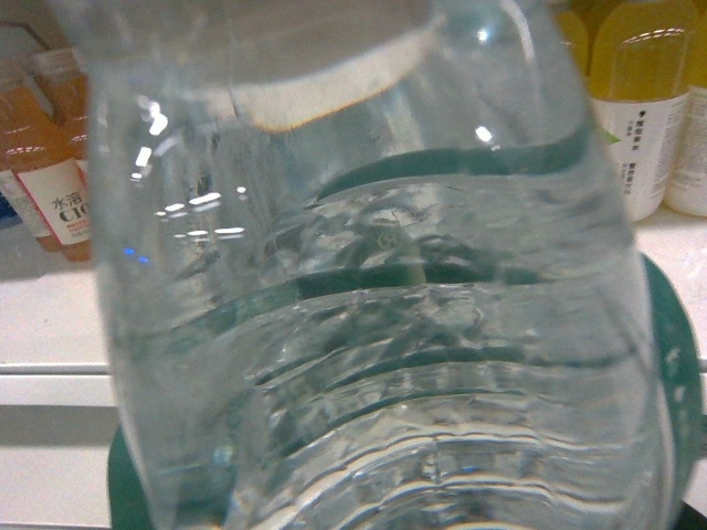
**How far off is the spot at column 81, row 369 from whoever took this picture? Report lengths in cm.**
33.2 cm

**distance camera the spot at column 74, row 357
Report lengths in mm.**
340 mm

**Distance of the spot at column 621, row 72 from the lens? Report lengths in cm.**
29.0 cm

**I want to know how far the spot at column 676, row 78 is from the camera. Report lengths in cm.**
28.6 cm

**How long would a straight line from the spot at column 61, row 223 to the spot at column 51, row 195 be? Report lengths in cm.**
2.8 cm

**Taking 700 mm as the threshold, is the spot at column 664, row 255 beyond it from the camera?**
nope

